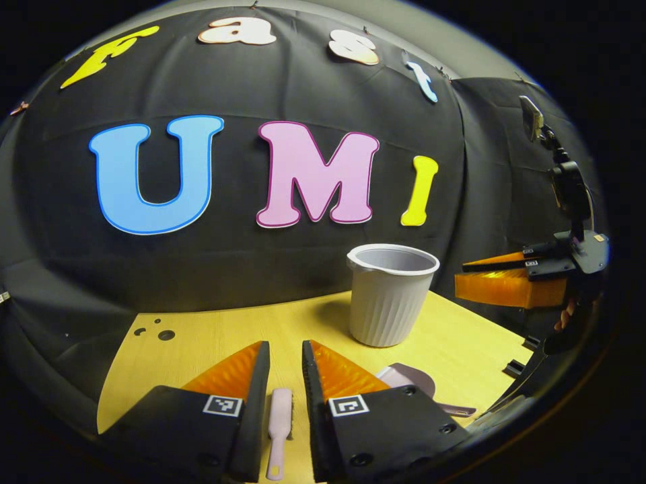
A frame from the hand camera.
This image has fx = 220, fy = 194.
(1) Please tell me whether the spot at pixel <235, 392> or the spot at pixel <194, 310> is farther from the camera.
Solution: spot at pixel <194, 310>
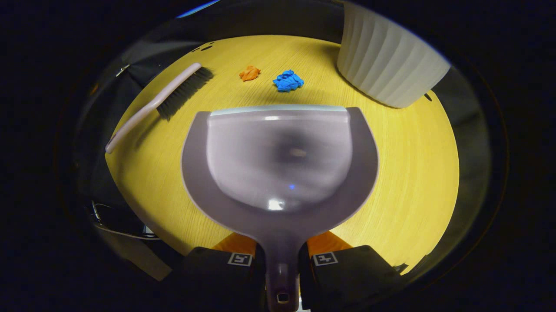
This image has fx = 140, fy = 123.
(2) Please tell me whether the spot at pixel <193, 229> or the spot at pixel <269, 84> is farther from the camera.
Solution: spot at pixel <269, 84>
